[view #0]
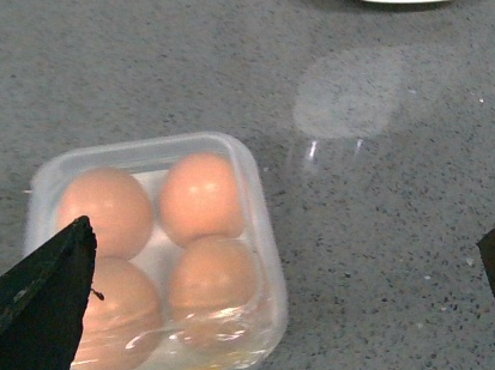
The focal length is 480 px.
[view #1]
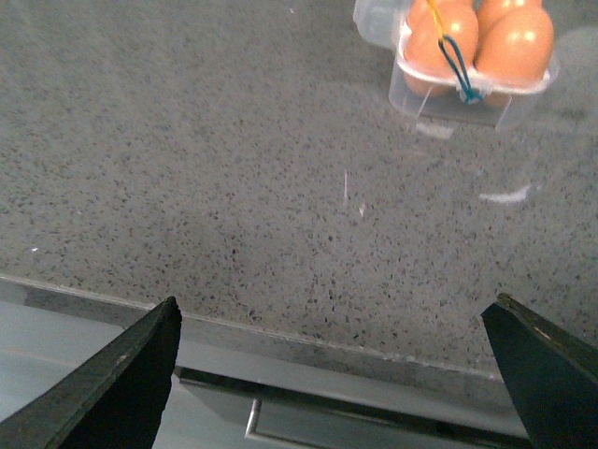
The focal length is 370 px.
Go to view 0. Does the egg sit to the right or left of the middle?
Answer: left
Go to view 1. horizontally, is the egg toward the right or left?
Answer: right
